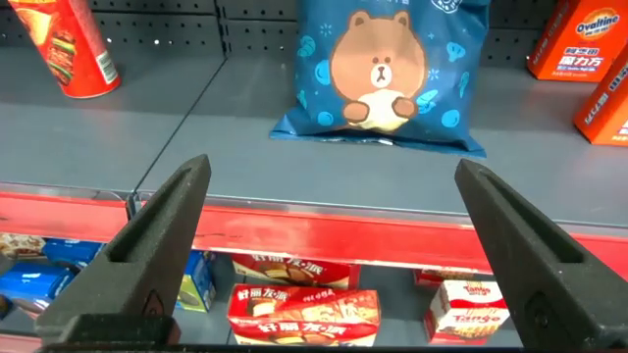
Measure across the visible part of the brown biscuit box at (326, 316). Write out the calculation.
Physical size: about 23.6 cm
Edges: (228, 313), (380, 319)
Apparent size = sqrt((380 - 228)^2 + (319 - 313)^2) = 152 px
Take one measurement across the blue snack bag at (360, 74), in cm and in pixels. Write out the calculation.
Physical size: about 17.1 cm
Edges: (295, 73), (475, 77)
Apparent size = sqrt((475 - 295)^2 + (77 - 73)^2) = 180 px
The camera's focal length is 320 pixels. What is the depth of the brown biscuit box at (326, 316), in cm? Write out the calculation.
Distance = focal length * physical size / apparent size = 320 * 23.6 / 152 = 49.7 cm
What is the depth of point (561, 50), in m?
0.416
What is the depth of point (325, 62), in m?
0.278
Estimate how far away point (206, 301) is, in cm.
57.5
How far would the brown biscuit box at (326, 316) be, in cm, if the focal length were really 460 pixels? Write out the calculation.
Distance = focal length * physical size / apparent size = 460 * 23.6 / 152 = 71.4 cm
